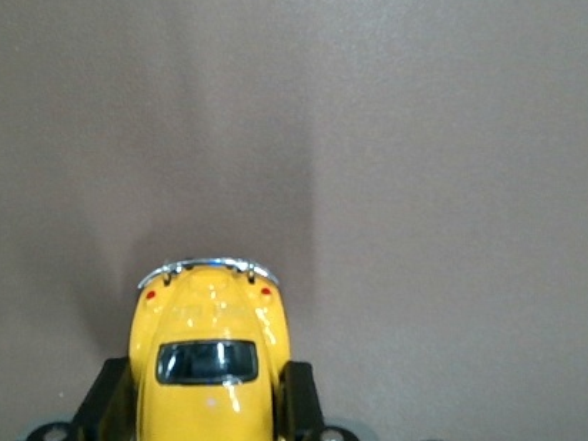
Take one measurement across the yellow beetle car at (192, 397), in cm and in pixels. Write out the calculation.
Actual size ≈ 3.6 cm
Endpoints: (138, 398), (277, 396)
Size in the image = √((277 − 138)² + (398 − 396)²) = 139 px
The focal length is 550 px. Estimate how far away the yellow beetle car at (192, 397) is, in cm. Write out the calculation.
Depth = focal length × actual size ÷ size in the image = 550 × 3.6 ÷ 139 = 14.2 cm
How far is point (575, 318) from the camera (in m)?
0.17
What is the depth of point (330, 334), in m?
0.17
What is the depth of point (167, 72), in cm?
16.2
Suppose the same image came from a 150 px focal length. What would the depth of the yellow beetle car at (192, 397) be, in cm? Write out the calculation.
Depth = focal length × actual size ÷ size in the image = 150 × 3.6 ÷ 139 = 3.9 cm
